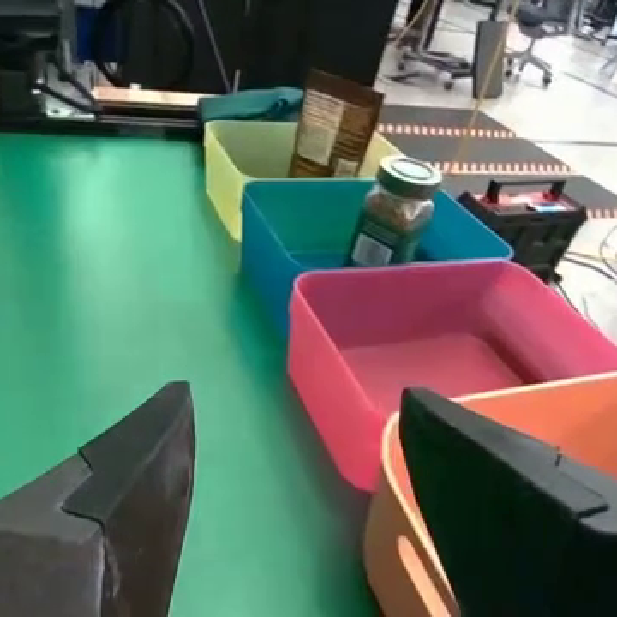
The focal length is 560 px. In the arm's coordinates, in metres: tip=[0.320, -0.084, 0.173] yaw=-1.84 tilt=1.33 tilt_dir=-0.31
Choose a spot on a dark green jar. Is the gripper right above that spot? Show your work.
Dark green jar: pixel (389, 209)
Where the gripper would land: below the picture
Error right in the picture ≈ 0.101 m
Error up in the picture ≈ 0.290 m
Picture right, in the arm's axes = (cos(yaw), sin(yaw)) = (cos(-1.84), sin(-1.84)) = (-0.266, -0.964)
Picture up, in the arm's axes = (-sin(yaw), cos(yaw)) = (0.964, -0.266)
Move = error right × picture right + error up × picture up = 0.101 × (-0.266, -0.964) + 0.290 × (0.964, -0.266) = (0.253, -0.175) m
Goal = tip + move = (0.320, -0.084) + (0.253, -0.175) = (0.573, -0.259) m
Distance to move = √(0.253² + (-0.175)²) = 0.308 m
Lined up (within 0.02 m)? 0.308 ≥ 0.02, so no
